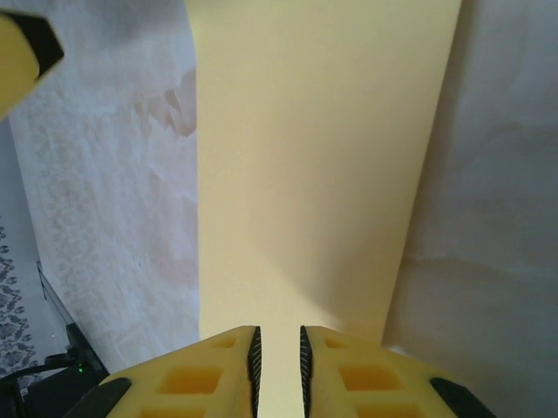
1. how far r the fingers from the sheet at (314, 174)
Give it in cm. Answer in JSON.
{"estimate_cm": 4.9}
